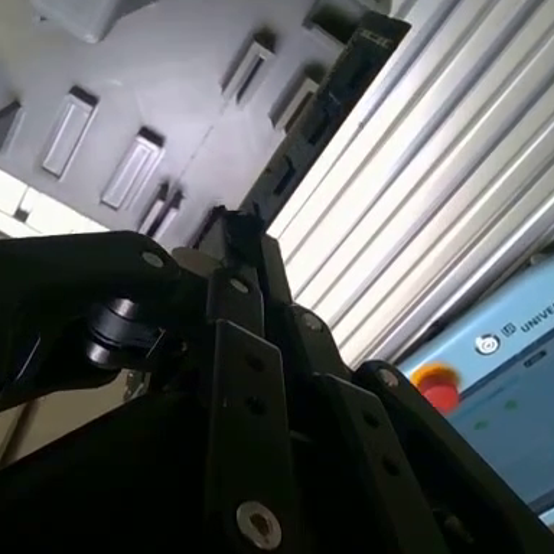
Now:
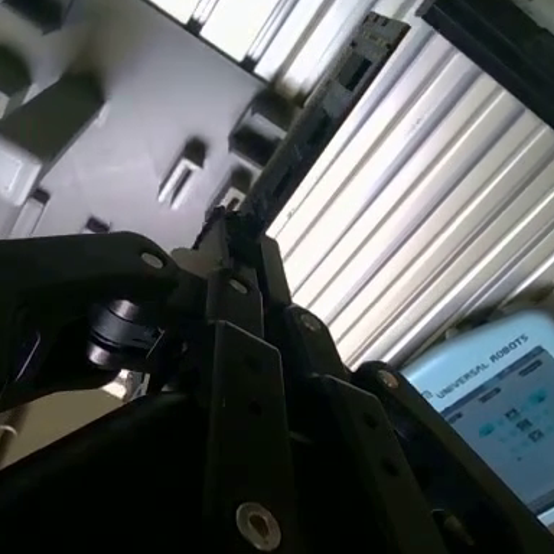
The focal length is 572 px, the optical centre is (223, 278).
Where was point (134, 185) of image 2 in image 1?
[193, 86]
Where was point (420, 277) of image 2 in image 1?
[504, 195]
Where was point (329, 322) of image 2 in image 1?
[400, 250]
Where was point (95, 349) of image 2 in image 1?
on the gripper
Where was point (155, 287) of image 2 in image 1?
on the gripper
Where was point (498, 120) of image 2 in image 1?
out of view
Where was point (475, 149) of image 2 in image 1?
out of view
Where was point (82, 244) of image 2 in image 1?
on the gripper
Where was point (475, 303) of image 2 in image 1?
out of view
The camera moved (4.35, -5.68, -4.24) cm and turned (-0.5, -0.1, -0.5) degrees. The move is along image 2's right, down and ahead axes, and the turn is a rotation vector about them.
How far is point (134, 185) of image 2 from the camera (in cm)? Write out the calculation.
Same point in image 1: (193, 86)
Lens distortion: small
Without the rotation = (193, 86) rotated by (0.5, 0.1, 0.5) degrees = (196, 80)
Shift in y = 80 − 185 = -105 px
Pixels from centre = 80 − 278 = -198 px
Depth = (focal length × move down − pixels from centre × move ahead) ÷ shift = (572 × (-5.68) − (-198) × (-4.24)) ÷ (-105) = (-3248.96 − 839.52) ÷ (-105) = -4088.48 ÷ (-105) = 38.9 cm
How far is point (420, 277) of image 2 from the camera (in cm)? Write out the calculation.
Same point in image 1: (504, 195)
Lens distortion: small
Without the rotation = (504, 195) rotated by (0.5, 0.1, 0.5) degrees = (506, 192)
Shift in x = 506 − 420 = 86 px
Pixels from centre = 506 − 223 = 283 px
Depth = (focal length × move right − pixels from centre × move ahead) ÷ shift = (572 × 4.35 − 283 × (-4.24)) ÷ 86 = (2488.2 − (-1199.92)) ÷ 86 = 3688.12 ÷ 86 = 42.9 cm
